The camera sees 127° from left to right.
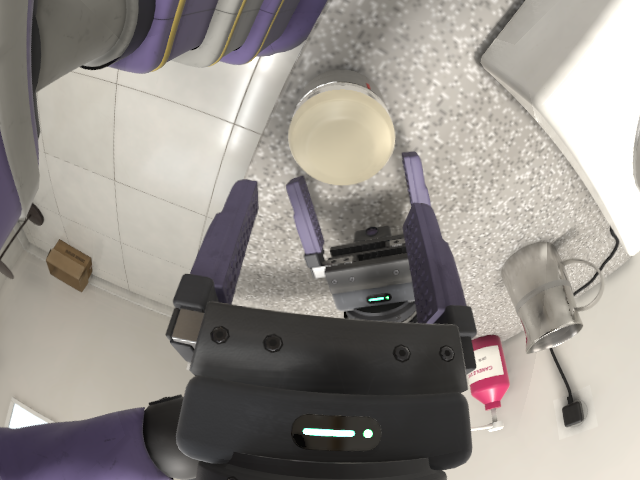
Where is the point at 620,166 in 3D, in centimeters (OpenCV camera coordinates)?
(20.6, -5.0, 11.6)

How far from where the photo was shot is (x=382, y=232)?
0.23 meters

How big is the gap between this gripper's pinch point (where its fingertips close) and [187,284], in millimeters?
74

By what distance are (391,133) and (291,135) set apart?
5.5 cm

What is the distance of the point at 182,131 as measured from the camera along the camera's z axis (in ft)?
3.67

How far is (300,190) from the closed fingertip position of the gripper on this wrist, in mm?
65

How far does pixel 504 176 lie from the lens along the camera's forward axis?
0.22 meters

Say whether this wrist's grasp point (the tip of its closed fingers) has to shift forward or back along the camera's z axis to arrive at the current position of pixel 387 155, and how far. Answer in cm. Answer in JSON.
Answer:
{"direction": "forward", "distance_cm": 2.8}

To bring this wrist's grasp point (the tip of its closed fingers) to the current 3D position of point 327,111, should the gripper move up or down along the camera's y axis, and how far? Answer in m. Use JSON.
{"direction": "up", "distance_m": 0.050}

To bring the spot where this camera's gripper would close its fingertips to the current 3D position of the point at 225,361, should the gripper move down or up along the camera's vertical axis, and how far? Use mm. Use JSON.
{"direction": "down", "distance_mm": 44}

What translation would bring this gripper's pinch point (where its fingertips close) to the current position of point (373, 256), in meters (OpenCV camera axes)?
(0.033, 0.028, 0.082)

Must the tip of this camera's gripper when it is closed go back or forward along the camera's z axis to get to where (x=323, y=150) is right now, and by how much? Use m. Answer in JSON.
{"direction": "forward", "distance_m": 0.025}

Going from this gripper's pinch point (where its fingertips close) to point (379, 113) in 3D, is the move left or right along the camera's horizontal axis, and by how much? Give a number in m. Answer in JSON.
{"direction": "right", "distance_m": 0.025}

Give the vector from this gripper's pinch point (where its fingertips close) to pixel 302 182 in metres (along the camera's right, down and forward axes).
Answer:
(-0.019, -0.023, 0.066)

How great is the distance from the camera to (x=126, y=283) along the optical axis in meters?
2.17

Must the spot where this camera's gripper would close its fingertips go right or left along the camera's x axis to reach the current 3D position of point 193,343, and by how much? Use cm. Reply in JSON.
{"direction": "left", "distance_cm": 4.1}

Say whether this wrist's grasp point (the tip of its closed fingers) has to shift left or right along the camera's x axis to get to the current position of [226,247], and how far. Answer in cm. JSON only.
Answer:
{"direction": "left", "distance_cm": 3.8}

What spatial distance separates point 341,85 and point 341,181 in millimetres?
57

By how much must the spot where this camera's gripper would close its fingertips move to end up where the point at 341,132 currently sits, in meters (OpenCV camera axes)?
(0.005, -0.040, 0.016)

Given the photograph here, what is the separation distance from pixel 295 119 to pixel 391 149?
5.6 cm
